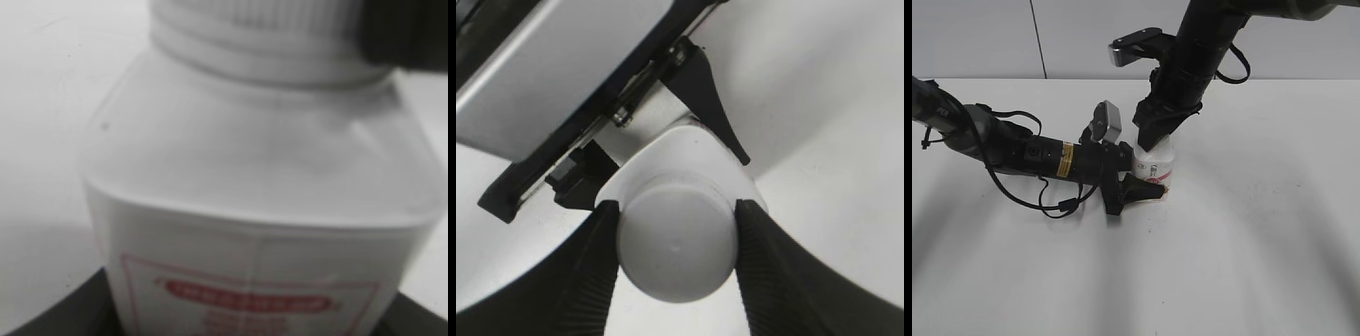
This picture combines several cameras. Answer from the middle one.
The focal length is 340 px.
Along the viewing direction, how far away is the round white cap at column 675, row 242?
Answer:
approximately 10.2 centimeters
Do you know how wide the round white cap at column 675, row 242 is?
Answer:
approximately 3.5 centimeters
